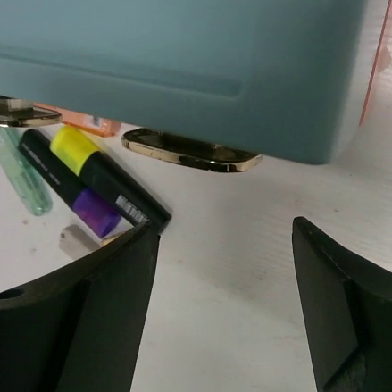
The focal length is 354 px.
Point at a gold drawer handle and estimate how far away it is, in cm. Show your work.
Location: (192, 152)
Edges: (122, 137), (252, 167)
Apparent size = √((252 - 122)² + (167 - 137)²) = 133 px
Physical size ≈ 3.9 cm
Depth = focal length × physical size / apparent size = 354 × 3.9 / 133 = 10.4 cm
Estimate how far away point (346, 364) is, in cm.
7.6
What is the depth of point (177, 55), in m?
0.062
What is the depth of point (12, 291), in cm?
7.7
